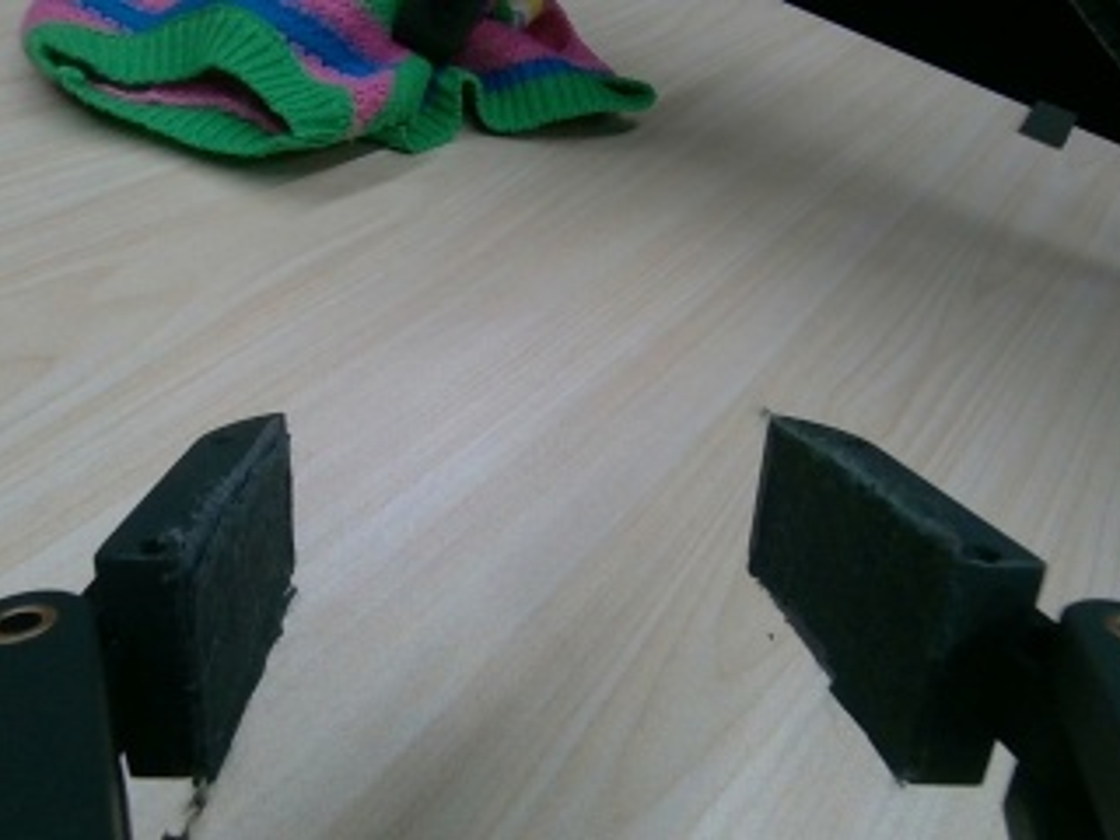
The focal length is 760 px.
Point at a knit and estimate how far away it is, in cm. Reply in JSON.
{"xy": [250, 78], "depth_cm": 24.3}
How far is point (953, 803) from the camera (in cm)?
15.1
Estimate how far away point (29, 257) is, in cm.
21.4
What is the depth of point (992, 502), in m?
0.207
